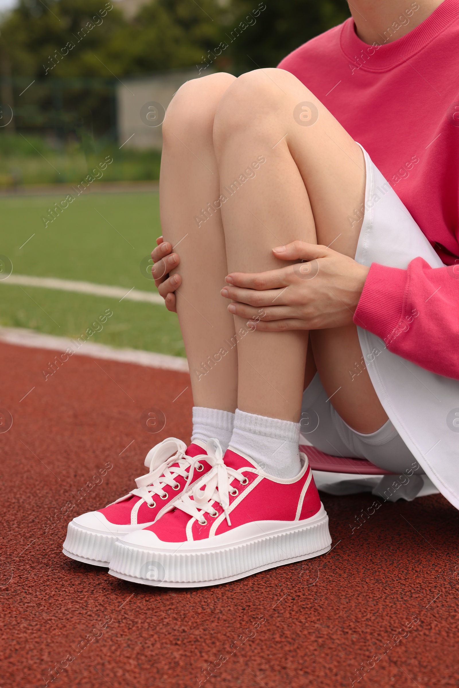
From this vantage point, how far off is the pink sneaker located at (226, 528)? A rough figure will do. 110cm
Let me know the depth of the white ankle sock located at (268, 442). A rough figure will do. 113cm
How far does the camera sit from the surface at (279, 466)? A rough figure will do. 114cm
